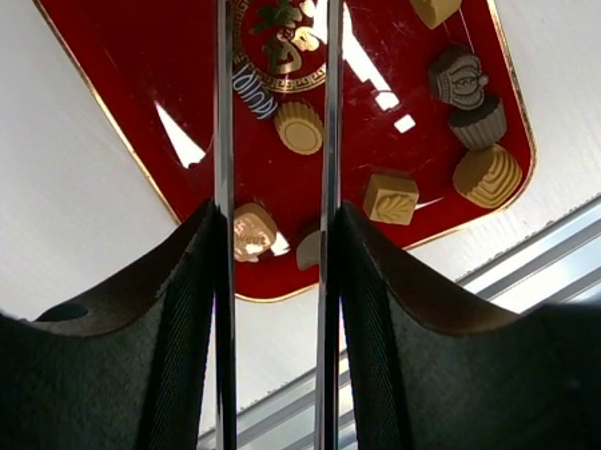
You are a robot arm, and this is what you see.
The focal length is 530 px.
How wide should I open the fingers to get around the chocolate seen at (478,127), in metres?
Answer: 0.023 metres
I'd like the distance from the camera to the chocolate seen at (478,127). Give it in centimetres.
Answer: 23.7 centimetres
